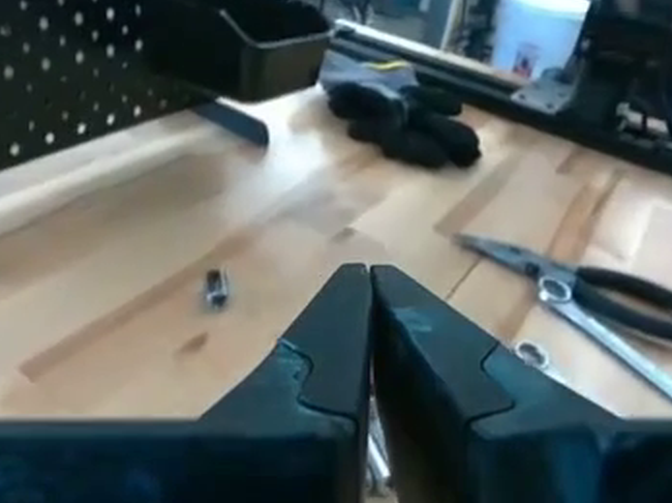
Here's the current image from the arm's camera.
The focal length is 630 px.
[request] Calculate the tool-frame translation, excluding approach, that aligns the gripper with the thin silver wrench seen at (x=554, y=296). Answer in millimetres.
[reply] 141 to the right, then 149 down
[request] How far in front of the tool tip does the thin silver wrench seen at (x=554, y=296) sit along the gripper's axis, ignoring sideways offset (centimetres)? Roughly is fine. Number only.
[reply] 25
